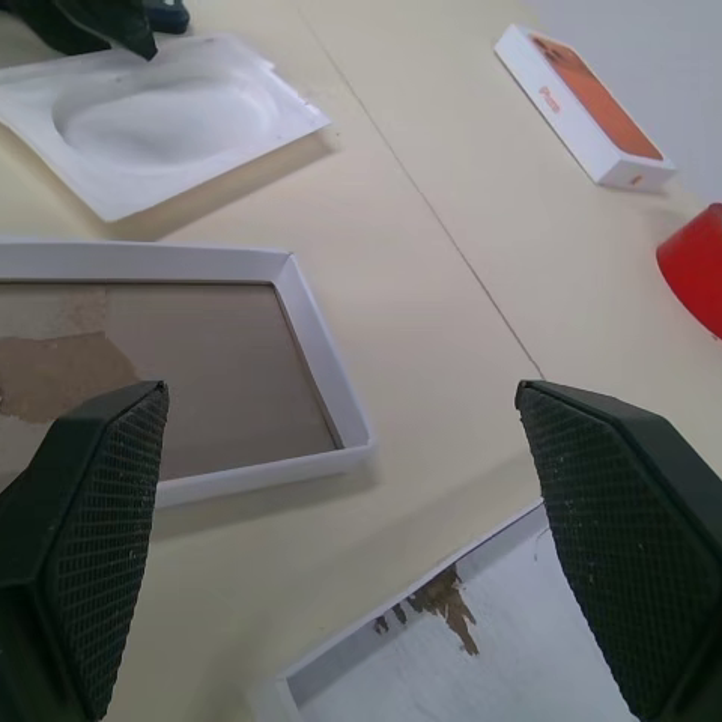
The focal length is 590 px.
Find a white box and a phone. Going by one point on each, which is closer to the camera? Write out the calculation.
White box: at (597, 131), depth ≈ 50.1 cm
Phone: at (564, 60), depth ≈ 56.2 cm
Comparison: 50.1 < 56.2
Closer: white box
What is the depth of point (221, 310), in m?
0.25
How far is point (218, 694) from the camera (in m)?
0.16
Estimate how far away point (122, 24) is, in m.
0.27
